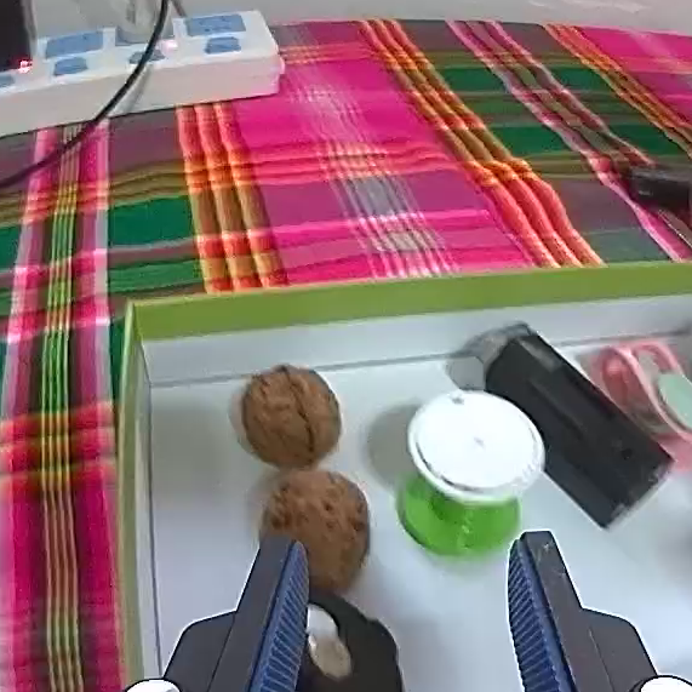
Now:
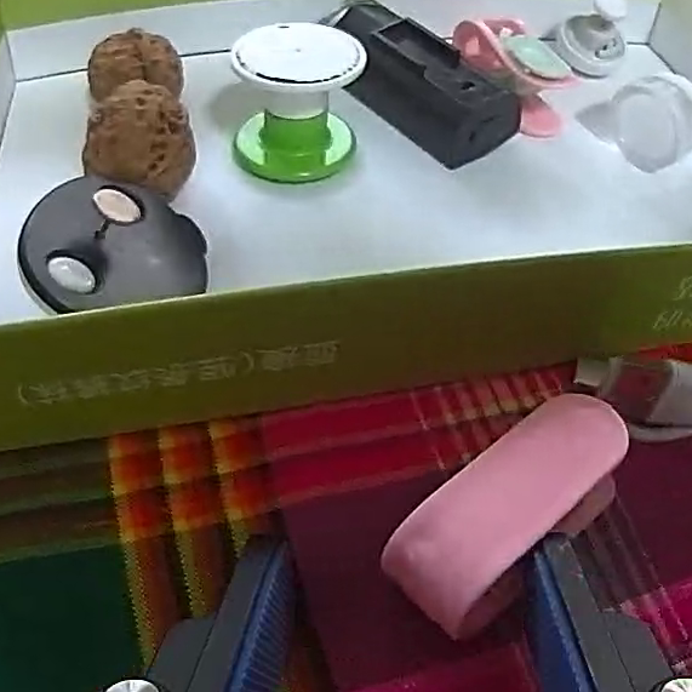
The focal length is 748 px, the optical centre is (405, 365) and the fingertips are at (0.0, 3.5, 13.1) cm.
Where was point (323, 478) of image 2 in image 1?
out of view
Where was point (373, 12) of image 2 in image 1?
[530, 348]
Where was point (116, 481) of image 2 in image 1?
out of view
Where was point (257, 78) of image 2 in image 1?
[443, 484]
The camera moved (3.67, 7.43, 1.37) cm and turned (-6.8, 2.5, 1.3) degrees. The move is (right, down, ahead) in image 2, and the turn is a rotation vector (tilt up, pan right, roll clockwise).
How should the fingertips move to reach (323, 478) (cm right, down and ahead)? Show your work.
In image 1: out of view, so can't triangulate
Estimated depth ≈ 14.0 cm
Right of the camera = (x - centre x) * depth / focal length = (323 - 405) * 14.0 / 748 = -1.5 cm
Down from the camera = (y - centre y) * depth / focal length = (478 - 365) * 14.0 / 748 = 2.1 cm
Offset = (right, down, depth) - fingertips = (-1.5, 2.1, 14.0) - (0.0, 3.5, 13.1) = (-1.5, -1.4, 0.9) cm
Between the fingers? maybe
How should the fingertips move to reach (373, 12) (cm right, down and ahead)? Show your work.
In image 1: (530, 348)
Lens distortion: too large to triangulate
Estimated depth ≈ 20.8 cm
Right of the camera ≈ -1.0 cm
Down from the camera ≈ -10.6 cm
Offset = (right, down, depth) - fingertips = (-1.0, -10.6, 20.8) - (0.0, 3.5, 13.1) = (-1.0, -14.1, 7.7) cm
Between the fingers? no
